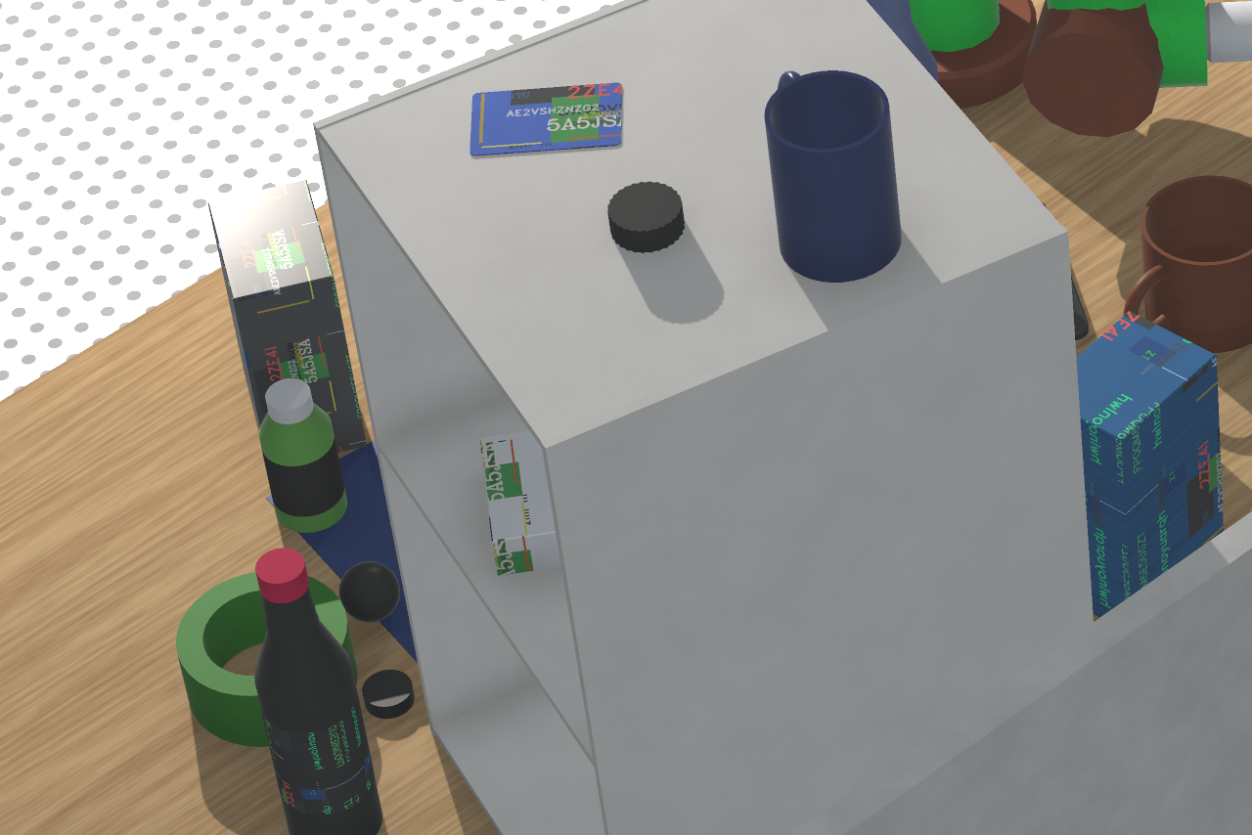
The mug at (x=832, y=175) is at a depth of 2.83 m.
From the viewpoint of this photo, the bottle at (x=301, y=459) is 3.48 m away.
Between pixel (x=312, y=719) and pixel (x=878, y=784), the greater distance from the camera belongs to pixel (x=312, y=719).
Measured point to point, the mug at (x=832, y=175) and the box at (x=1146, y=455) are 0.53 m apart.
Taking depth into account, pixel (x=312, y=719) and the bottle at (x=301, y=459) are 0.30 m apart.
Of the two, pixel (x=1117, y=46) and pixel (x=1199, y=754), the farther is pixel (x=1117, y=46).
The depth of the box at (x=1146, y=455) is 3.29 m.
